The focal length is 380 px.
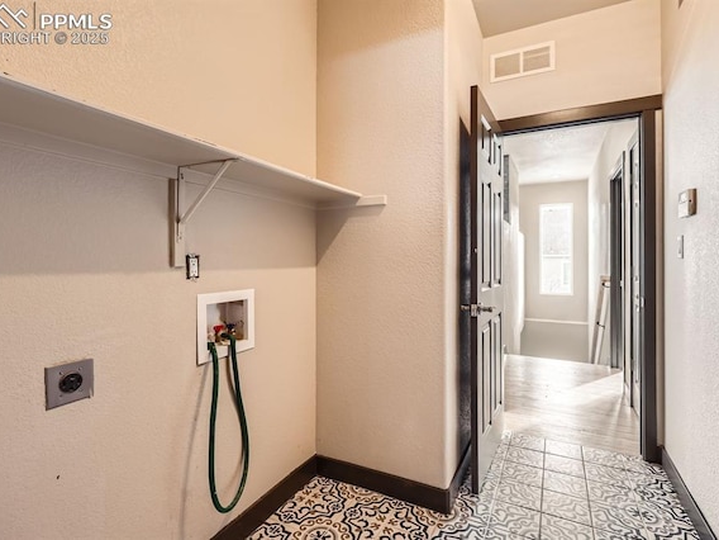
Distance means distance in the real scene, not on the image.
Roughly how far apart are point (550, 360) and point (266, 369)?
13.6ft

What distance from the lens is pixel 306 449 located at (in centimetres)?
211

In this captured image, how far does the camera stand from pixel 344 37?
2.11 meters

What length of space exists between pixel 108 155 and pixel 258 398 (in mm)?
1159

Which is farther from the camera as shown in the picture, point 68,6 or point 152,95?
point 152,95

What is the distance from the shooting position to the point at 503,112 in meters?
2.69

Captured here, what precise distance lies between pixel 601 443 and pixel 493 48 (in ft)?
9.36

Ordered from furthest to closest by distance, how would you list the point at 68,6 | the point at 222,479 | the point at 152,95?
the point at 222,479, the point at 152,95, the point at 68,6

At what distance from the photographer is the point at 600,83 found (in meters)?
2.44

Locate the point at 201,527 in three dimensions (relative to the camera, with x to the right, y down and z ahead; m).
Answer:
(-0.61, 1.00, 1.48)

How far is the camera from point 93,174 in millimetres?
1131

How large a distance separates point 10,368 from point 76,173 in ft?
1.79

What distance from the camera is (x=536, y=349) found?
253 inches

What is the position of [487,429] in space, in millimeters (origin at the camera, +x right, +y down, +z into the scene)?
(734, 909, 2194)

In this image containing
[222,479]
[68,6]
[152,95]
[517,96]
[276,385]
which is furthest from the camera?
[517,96]

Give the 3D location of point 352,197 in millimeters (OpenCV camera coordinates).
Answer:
(-37, -383, 2020)

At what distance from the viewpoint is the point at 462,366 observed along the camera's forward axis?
2166 mm

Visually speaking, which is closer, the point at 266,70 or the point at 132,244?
the point at 132,244

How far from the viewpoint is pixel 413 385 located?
1912mm

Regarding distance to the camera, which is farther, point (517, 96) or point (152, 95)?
point (517, 96)

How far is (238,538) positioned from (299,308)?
1039 millimetres

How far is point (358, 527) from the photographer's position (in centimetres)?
174

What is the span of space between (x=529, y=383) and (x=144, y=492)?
3.62 metres
